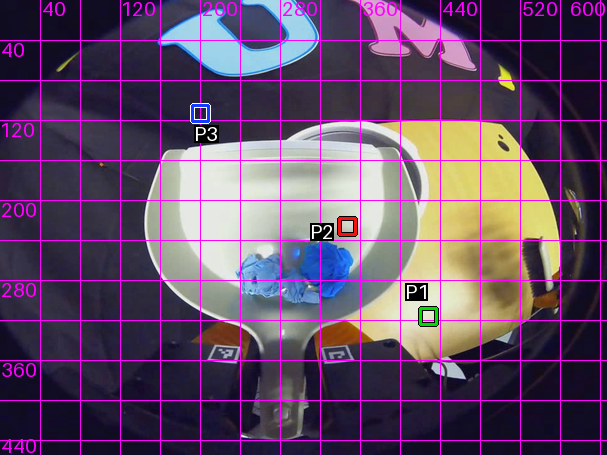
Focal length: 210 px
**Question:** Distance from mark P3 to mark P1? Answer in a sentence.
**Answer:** The straight-line distance between mark P1 and mark P3 is 64.7 cm.

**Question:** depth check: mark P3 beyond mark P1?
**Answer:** Yes.

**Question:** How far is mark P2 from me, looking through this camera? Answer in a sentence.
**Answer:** Mark P2 has a depth from the camera of 15.5 cm.

